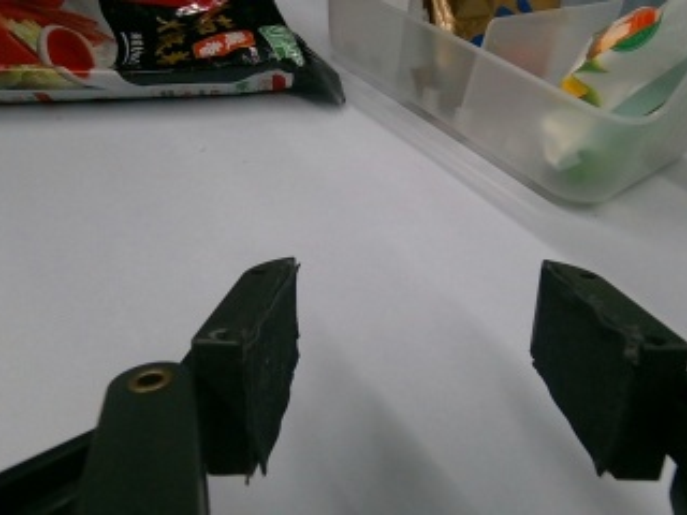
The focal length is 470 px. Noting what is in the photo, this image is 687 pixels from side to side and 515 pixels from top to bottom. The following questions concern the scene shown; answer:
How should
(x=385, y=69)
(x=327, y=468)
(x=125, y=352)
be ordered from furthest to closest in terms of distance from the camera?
(x=385, y=69)
(x=125, y=352)
(x=327, y=468)

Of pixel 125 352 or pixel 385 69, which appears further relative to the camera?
pixel 385 69

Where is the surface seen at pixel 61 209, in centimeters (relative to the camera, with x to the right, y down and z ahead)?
(-11.4, -2.0, 19.5)

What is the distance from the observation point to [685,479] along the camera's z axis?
0.205ft

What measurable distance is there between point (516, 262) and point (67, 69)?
226 mm

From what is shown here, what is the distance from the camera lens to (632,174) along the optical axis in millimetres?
211

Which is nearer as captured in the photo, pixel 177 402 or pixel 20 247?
pixel 177 402

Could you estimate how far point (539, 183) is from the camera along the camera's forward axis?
0.725ft

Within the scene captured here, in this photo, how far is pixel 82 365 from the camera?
0.473 ft

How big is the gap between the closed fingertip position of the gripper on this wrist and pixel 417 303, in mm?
60

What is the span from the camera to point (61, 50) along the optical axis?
0.24 meters

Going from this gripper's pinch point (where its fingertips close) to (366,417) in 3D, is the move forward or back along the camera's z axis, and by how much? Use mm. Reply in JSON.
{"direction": "forward", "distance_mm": 25}

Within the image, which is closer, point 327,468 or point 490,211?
point 327,468

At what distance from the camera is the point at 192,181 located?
21.4 cm

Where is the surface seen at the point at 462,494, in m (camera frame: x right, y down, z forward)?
(0.032, 0.063, 0.122)

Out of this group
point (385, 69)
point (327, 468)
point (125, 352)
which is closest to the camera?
point (327, 468)

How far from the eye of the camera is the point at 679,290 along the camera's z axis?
18.3 centimetres

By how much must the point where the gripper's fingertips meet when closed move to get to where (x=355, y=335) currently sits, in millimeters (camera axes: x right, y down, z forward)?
(-11, 20, 46)

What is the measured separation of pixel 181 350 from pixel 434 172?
146mm

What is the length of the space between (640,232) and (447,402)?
5.48 inches

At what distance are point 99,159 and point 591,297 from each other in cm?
21.7

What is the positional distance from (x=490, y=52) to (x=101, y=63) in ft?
0.62

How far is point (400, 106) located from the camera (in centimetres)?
28.2

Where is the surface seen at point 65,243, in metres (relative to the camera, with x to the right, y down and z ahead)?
(-0.104, -0.005, 0.181)

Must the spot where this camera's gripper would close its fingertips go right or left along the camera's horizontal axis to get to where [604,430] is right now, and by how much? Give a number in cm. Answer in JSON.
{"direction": "right", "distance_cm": 2.7}

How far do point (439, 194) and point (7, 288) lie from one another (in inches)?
6.82

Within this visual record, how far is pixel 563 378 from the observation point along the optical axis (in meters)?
0.09
